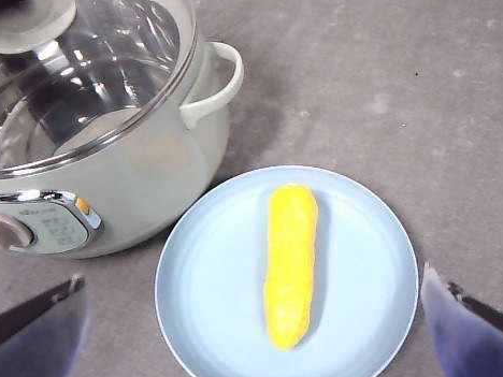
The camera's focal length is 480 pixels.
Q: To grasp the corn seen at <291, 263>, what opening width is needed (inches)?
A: 1.4 in
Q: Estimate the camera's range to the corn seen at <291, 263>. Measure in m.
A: 0.358 m
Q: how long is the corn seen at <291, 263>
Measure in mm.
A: 128 mm
